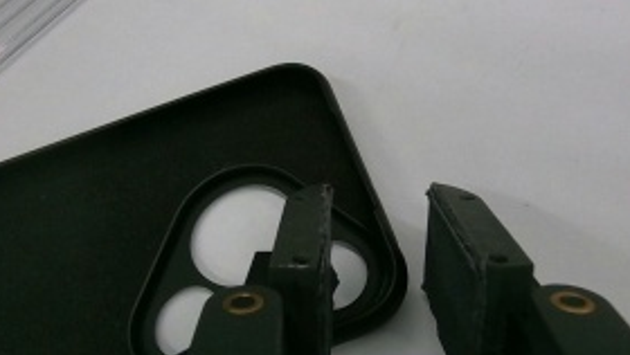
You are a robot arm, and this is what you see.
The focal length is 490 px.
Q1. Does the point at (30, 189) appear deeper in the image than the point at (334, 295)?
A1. yes

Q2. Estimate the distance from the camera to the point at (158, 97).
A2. 15.8 cm

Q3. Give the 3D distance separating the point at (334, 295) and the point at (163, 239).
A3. 4.7 cm

